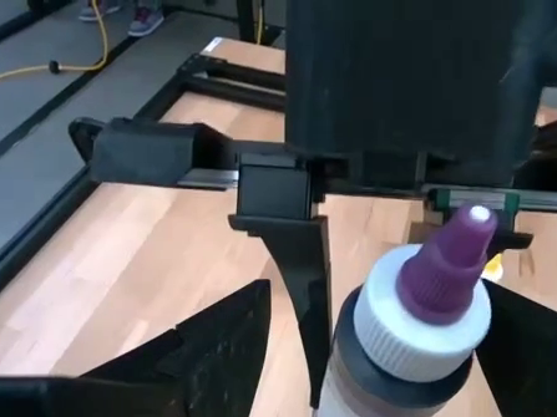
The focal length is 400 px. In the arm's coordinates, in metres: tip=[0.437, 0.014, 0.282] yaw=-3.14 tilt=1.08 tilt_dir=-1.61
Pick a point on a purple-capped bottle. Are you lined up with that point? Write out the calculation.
Purple-capped bottle: at (414, 318)
Where the gripper would land if it went straight down: (373, 298)
Gap right in the picture ≈ 0.004 m
Gap up in the picture ≈ -0.018 m
Picture right, in the arm's axes = (cos(yaw), sin(yaw)) = (cos(-3.14), sin(-3.14)) = (-1.000, -0.002)
Picture up, in the arm's axes = (-sin(yaw), cos(yaw)) = (0.002, -1.000)
Move = gap right × picture right + gap up × picture up = 0.004 × (-1.000, -0.002) + (-0.018) × (0.002, -1.000) = (-0.004, 0.018) m
Goal = tip + move = (0.437, 0.014) + (-0.004, 0.018) = (0.433, 0.032) m
Length of the move = √((-0.004)² + 0.018²) = 0.018 m
Lined up (within 0.02 m)? 0.018 < 0.02, so yes
